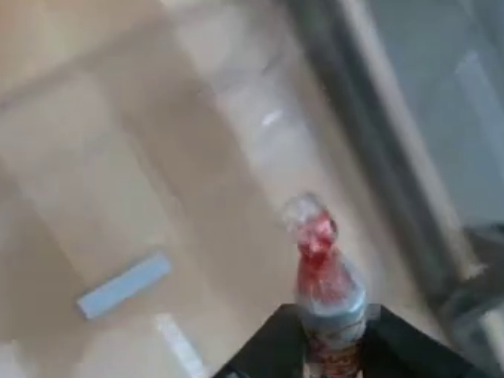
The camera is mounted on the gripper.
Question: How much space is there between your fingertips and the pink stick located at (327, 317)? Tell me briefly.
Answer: The pink stick located at (327, 317) sits 2.2 centimeters from the gripper's fingertips.

